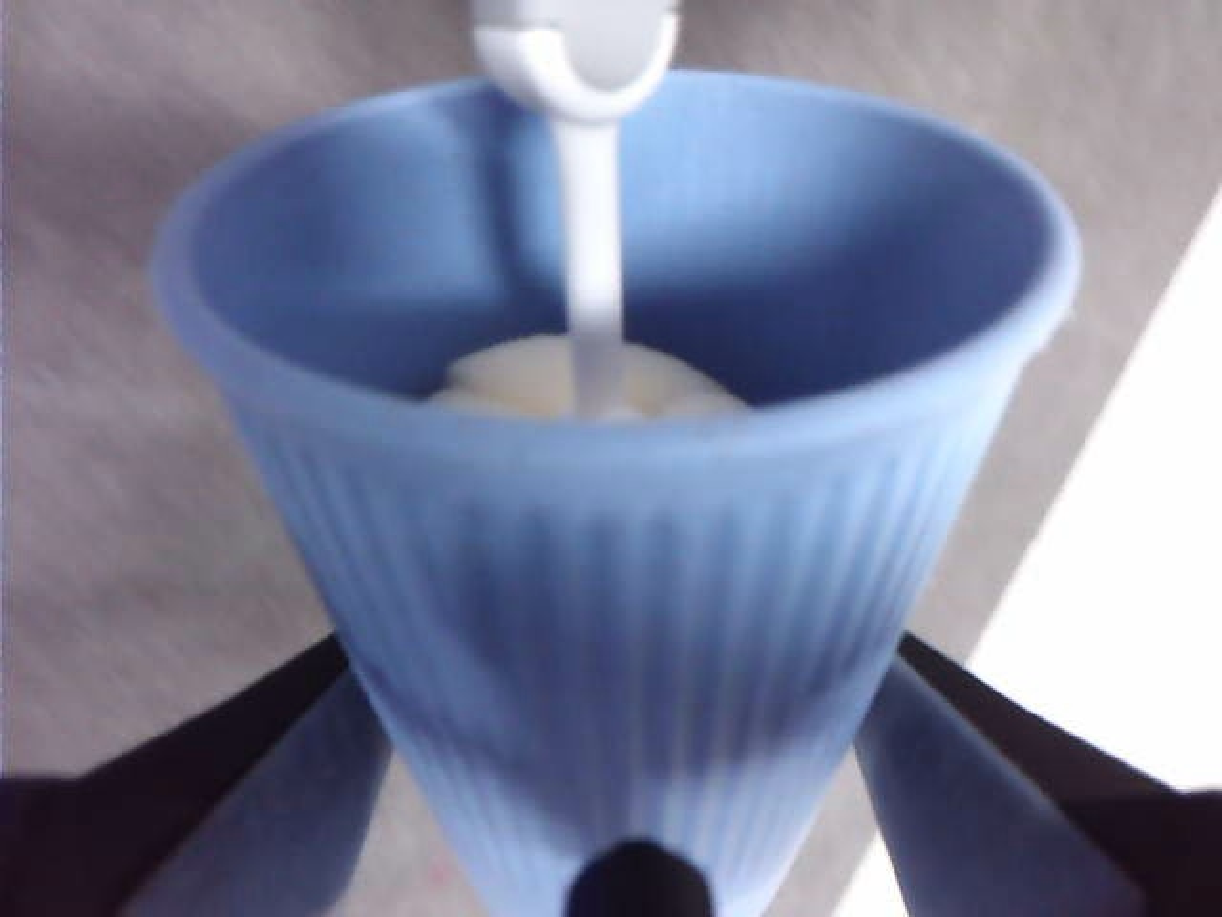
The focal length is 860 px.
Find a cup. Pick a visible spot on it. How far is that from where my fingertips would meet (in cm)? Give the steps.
Where the fingertips would meet: at (625, 622), depth ~ 13.4 cm
Cup: at (631, 497), depth ~ 5.5 cm
Ahead = object depth - fingertip depth = 5.5 - 13.4 = -7.9 cm
Right of the fingertips ~ 0.0 cm
Down from the fingertips ~ -2.3 cm
Distance = sqrt(ahead**2 + right**2 + down**2) = sqrt((-7.9)**2 + 0.0**2 + (-2.3)**2) = 8.2 cm
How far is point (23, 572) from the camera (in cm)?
16.1
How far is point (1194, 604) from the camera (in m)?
0.594
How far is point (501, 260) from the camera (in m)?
0.116
